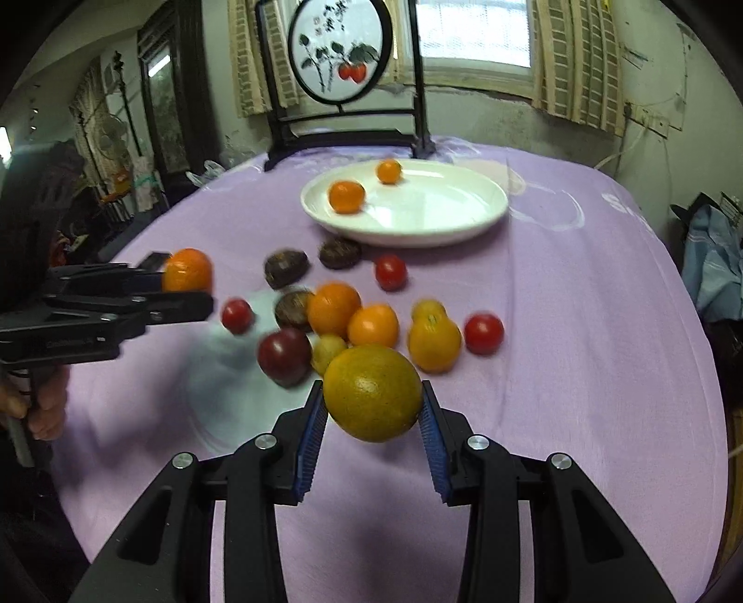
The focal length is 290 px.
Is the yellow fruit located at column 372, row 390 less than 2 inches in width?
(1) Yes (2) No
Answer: 1
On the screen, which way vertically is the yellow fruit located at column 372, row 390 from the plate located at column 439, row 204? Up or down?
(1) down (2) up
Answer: 1
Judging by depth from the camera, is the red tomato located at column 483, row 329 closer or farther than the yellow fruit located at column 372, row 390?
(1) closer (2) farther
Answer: 2
